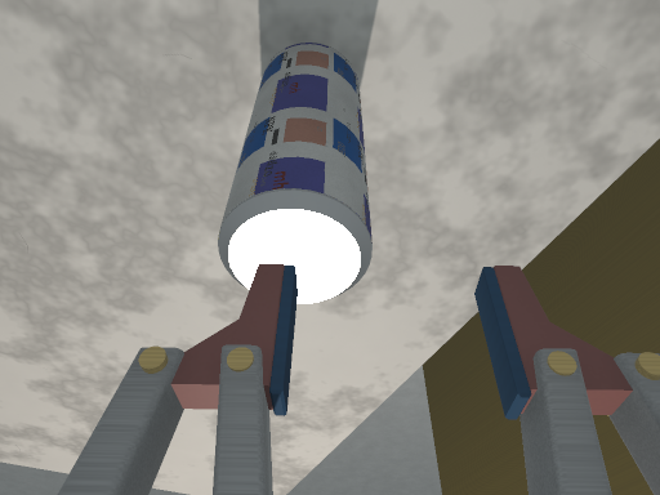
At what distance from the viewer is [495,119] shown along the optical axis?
0.271 meters

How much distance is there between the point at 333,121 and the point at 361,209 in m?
0.045

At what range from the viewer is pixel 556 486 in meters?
0.067

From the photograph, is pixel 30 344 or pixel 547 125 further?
pixel 30 344

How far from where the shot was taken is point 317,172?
0.156 meters

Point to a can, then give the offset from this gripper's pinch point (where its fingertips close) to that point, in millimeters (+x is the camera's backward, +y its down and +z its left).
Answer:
[302,177], offset (-48, -29, 21)

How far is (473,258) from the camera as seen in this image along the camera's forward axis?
34.5cm

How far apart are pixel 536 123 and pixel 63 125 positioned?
0.894ft

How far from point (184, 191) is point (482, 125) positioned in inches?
7.38

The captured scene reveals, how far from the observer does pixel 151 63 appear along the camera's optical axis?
0.825ft

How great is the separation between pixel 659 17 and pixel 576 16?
40 millimetres

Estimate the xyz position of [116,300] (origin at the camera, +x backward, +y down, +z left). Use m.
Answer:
(-0.382, 0.043, 0.171)

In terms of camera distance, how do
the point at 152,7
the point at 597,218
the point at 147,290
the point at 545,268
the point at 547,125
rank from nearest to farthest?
the point at 152,7 < the point at 547,125 < the point at 147,290 < the point at 597,218 < the point at 545,268

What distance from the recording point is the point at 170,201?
313mm

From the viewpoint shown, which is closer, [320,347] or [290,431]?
[320,347]

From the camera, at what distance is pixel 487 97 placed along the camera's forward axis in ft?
0.860

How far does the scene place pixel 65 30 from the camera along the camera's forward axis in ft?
0.789

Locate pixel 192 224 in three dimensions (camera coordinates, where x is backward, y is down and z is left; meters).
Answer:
(-0.327, -0.015, 0.094)
